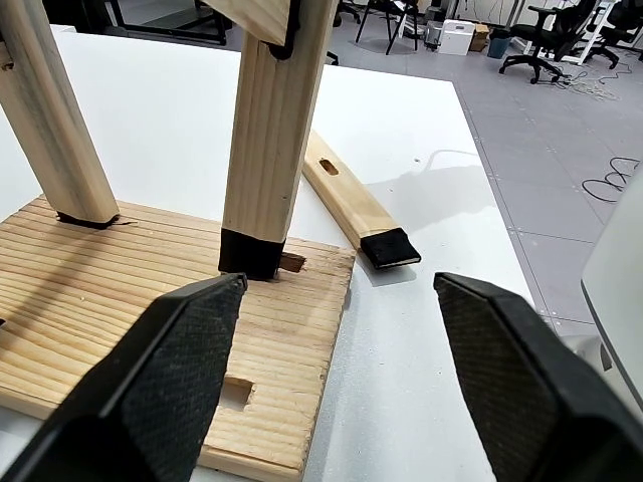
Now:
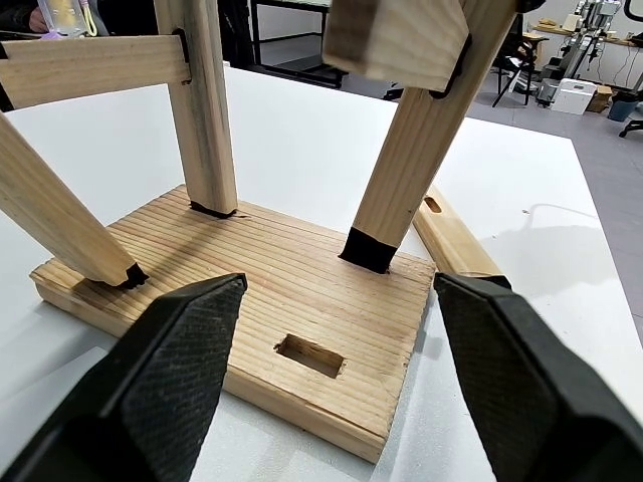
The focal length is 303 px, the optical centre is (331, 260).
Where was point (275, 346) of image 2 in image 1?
hidden
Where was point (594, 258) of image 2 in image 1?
[476, 194]
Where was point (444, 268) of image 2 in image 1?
[347, 230]
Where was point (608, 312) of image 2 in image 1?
[491, 241]
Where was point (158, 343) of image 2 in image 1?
on the gripper
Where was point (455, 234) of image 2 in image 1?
[353, 194]
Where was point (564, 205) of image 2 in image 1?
[449, 148]
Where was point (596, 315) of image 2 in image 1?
[481, 246]
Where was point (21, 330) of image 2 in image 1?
out of view
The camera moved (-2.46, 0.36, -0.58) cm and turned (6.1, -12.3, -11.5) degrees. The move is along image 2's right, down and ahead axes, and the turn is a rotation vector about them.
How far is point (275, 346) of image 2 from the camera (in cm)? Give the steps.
Same point in image 1: hidden, so can't triangulate
Estimated depth ≈ 16.5 cm
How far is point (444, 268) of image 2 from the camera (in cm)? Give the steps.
Same point in image 1: (347, 230)
Lens distortion: small
Corrected for the turn = (347, 230) rotated by (-6.1, 12.3, 11.5) degrees = (416, 272)
Parallax in x = 416 − 444 = -28 px
Pixels from centre = 416 − 331 = 85 px
Depth = (focal length × move right − pixels from centre × move ahead) / parallax = (303 × (-2.46) − 85 × (-0.58)) / (-28) = (-745.38 − (-49.3)) / (-28) = -696.08 / (-28) = 24.9 cm
